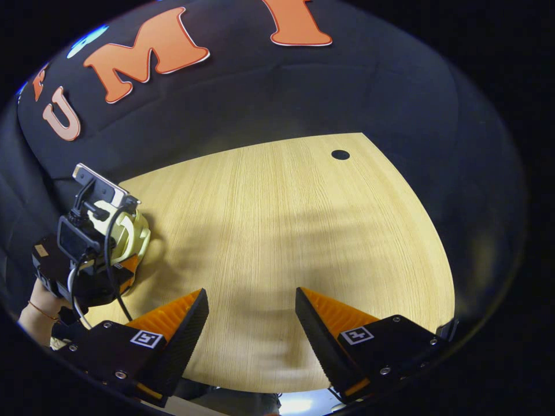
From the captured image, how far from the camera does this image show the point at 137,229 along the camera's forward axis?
1.197 feet

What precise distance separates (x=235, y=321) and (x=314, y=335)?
22.7 cm

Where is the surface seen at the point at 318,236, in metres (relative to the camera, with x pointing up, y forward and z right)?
(-0.062, 0.352, 0.080)

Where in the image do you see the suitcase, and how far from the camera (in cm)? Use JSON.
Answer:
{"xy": [136, 231], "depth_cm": 35.8}

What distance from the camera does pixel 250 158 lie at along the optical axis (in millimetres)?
565

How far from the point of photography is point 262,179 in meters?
0.49

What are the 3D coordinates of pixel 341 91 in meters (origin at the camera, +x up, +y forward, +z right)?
(0.371, 0.410, 0.201)

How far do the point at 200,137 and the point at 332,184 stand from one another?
43.6cm

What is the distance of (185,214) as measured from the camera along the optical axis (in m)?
0.45

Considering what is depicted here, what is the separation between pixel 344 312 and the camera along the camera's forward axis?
102mm

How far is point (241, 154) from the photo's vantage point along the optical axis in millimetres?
588

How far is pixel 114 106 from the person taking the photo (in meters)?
0.32

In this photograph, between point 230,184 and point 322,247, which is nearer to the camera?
point 322,247

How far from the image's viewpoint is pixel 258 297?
0.29 meters

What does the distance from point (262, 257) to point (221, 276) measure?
9.1 cm

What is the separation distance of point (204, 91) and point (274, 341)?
0.65 m

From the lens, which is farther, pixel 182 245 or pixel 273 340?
pixel 182 245

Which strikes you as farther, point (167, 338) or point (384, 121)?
point (384, 121)
